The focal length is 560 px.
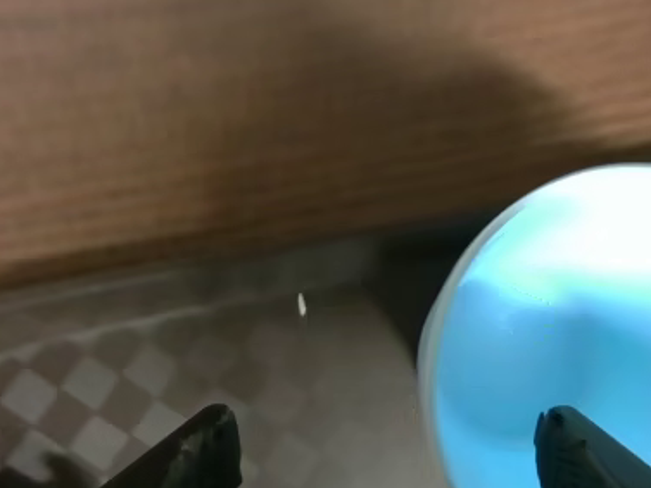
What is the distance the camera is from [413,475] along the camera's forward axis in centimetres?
16.5

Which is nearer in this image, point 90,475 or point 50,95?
point 90,475

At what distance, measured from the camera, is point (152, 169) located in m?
0.18

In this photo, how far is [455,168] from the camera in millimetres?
181

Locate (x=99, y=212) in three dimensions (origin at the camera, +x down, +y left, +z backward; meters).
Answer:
(-0.010, 0.070, -0.184)

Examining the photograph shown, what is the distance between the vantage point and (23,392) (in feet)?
0.57

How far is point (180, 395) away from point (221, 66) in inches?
4.16

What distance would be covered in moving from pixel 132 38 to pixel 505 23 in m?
0.13

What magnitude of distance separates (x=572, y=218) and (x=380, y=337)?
0.08 meters

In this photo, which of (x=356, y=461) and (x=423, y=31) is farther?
(x=423, y=31)

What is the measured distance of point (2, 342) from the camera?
0.580ft

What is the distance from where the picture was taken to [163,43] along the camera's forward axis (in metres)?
0.19

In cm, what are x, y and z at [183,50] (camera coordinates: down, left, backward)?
(-6.4, 4.6, -19.1)

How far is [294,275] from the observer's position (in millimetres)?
175

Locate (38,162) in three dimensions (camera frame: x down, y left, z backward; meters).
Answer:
(-0.026, 0.089, -0.188)

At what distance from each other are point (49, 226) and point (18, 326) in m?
0.03

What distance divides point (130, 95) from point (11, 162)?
0.138 ft

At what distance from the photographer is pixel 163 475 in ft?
0.24

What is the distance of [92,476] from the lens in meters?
0.17

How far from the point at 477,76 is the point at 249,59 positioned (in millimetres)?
77
